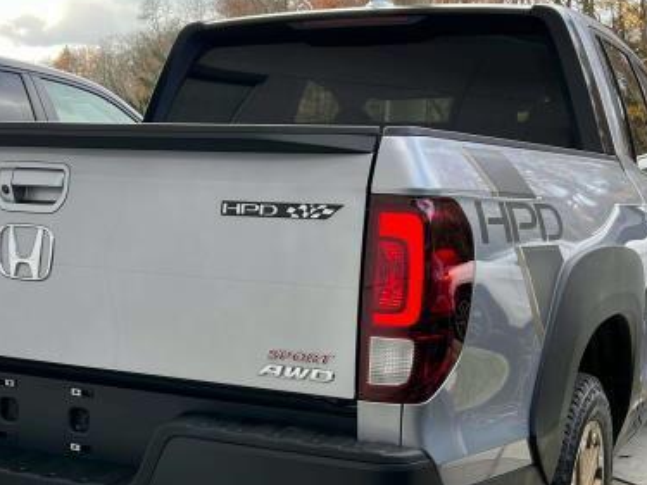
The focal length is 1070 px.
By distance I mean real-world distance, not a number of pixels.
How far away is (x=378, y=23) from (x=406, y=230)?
1879 mm

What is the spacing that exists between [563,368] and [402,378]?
0.67 metres

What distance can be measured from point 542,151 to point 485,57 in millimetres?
1103

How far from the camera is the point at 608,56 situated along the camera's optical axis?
4.12m

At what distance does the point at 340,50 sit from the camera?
4115 millimetres

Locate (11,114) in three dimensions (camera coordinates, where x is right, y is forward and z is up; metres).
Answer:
(-1.82, 6.18, 0.75)

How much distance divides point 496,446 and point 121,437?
898mm

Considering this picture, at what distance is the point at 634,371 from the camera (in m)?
3.61

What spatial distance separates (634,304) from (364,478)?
162cm

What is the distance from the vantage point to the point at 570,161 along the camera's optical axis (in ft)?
10.4

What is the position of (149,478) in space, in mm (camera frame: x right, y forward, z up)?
(-397, 2404, -540)

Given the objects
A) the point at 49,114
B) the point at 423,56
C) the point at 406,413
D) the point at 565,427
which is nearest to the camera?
the point at 406,413

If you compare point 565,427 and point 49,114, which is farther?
point 49,114

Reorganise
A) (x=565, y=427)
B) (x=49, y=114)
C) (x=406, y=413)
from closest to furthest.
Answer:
(x=406, y=413) → (x=565, y=427) → (x=49, y=114)

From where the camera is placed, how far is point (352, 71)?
4.12 m

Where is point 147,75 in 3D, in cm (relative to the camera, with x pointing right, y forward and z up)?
(-1219, 7431, 1158)

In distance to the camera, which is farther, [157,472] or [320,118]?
[320,118]

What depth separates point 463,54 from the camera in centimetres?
399

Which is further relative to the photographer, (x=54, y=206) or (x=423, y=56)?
(x=423, y=56)

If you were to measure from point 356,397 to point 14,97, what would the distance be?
4501 mm

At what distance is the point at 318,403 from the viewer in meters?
2.36

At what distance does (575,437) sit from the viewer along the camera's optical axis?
295 centimetres

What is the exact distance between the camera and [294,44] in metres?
4.16
